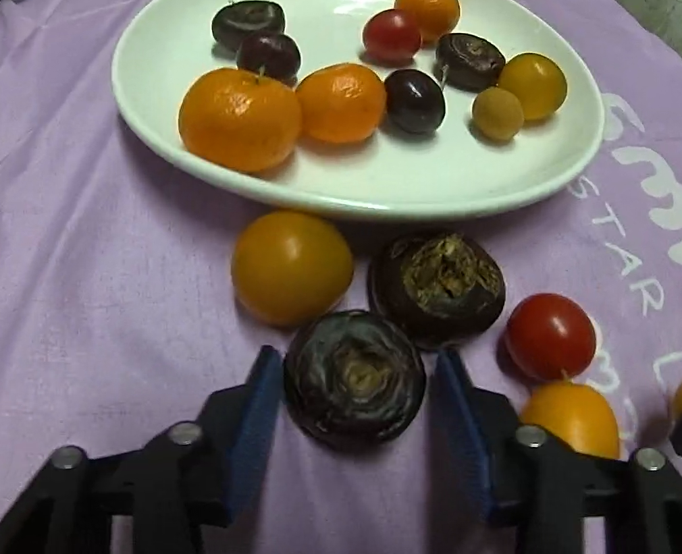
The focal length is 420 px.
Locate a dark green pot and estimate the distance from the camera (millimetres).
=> This photo doesn't show any dark green pot.
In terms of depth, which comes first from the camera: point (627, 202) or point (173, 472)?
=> point (173, 472)
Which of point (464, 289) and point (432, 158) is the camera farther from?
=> point (432, 158)
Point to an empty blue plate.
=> I'd need a view that shows the empty blue plate, and this one doesn't.
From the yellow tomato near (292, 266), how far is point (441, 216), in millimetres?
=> roughly 47 mm
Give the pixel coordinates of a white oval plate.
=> (581, 160)
